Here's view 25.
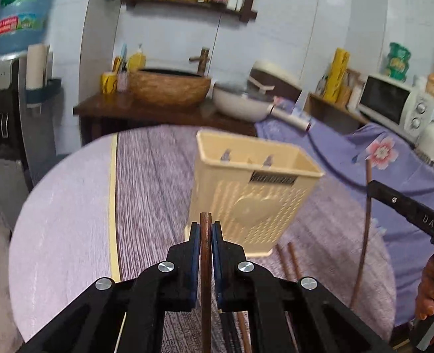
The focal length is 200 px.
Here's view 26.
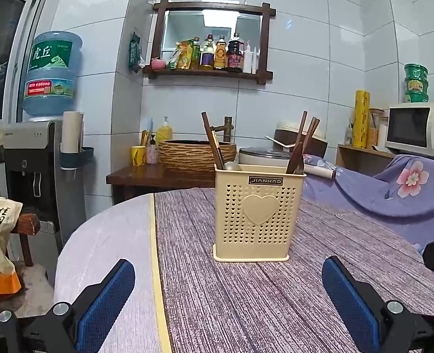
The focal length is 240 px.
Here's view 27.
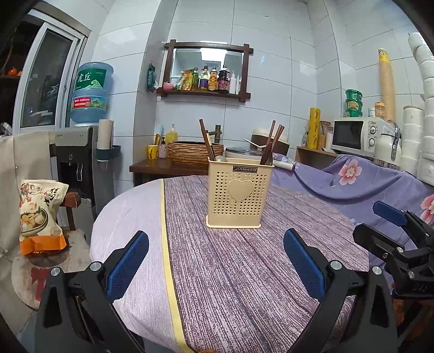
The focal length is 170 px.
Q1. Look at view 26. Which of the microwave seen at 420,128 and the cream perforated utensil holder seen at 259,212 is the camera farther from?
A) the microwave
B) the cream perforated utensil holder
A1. A

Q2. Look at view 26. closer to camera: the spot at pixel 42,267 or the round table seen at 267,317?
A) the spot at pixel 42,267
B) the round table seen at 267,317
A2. B

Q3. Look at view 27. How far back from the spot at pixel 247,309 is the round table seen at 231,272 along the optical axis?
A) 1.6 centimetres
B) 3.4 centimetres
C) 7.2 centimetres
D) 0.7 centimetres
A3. C

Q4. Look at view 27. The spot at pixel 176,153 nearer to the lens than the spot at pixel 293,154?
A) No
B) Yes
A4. B

